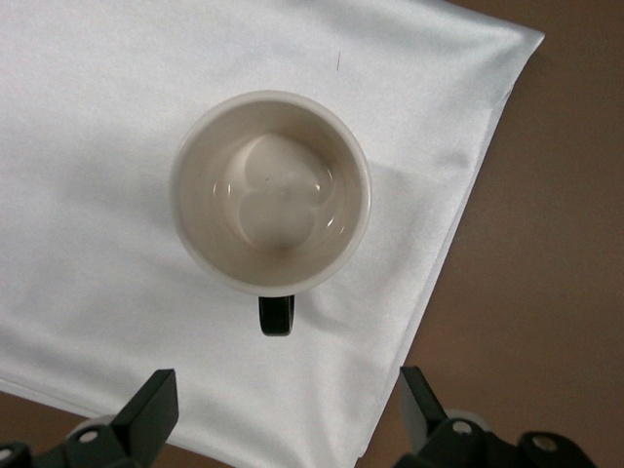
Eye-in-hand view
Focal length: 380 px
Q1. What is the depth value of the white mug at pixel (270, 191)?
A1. 25.8 cm

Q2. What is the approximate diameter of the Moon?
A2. The diameter of the Moon is approximately 3,474 kilometres.

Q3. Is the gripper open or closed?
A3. The gripper is open.

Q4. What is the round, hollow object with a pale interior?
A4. It is a mug.

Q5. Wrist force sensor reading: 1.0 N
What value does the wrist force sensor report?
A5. The wrist force sensor reports 1.0 N.

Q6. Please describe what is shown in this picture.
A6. The picture shows a top-down view of an empty mug with a pale interior and a black handle resting on a shiny white cloth over a brown surface, with the two black fingers of a gripper visible at the bottom edge.

